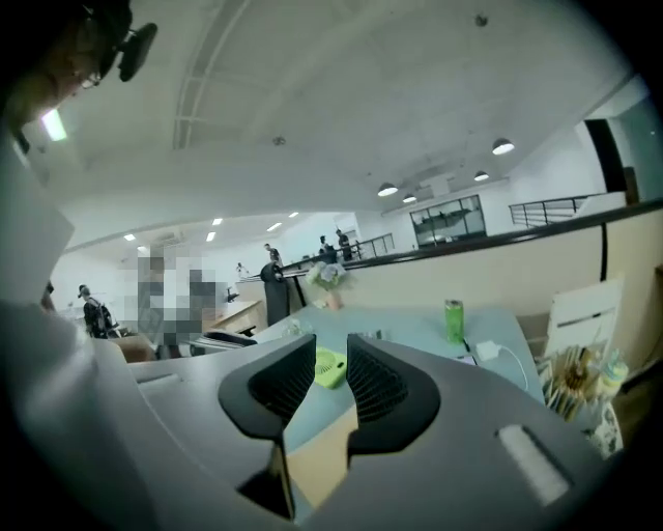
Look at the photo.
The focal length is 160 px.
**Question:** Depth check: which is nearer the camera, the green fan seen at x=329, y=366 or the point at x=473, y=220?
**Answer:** the green fan seen at x=329, y=366

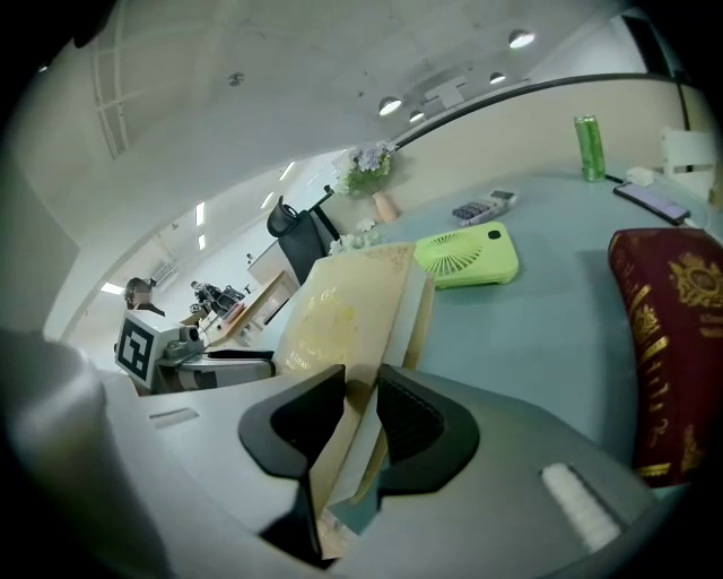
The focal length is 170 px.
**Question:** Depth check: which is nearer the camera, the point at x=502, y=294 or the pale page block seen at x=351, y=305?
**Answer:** the pale page block seen at x=351, y=305

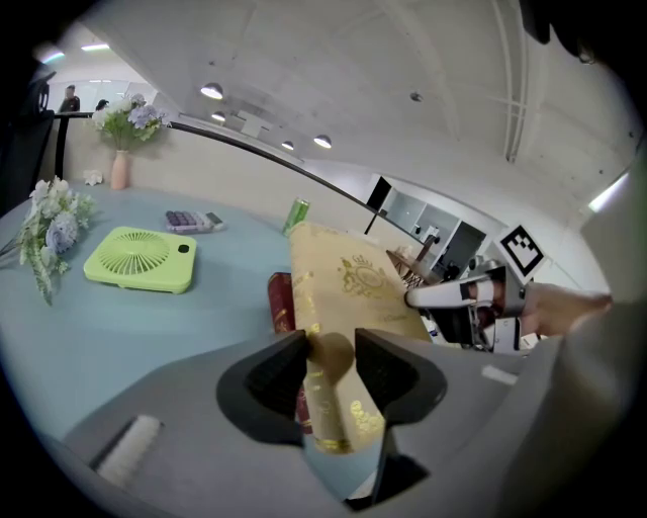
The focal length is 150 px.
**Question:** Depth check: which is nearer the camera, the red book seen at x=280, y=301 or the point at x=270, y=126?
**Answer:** the red book seen at x=280, y=301

